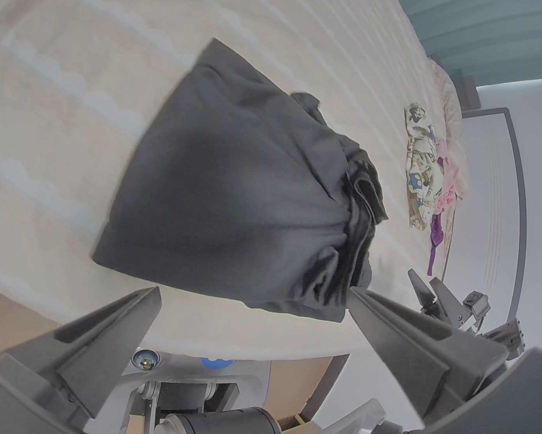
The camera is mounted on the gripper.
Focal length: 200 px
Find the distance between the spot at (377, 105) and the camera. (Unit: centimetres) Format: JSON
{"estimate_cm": 33.8}
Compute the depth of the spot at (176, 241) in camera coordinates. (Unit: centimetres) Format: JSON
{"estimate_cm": 13.4}
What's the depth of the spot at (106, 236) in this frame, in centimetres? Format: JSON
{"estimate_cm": 10.7}
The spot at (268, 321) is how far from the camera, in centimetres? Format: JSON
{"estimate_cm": 21.6}
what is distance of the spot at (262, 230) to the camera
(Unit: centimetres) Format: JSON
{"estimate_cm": 17.4}
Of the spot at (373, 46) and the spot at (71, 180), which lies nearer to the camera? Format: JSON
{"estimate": "spot at (71, 180)"}
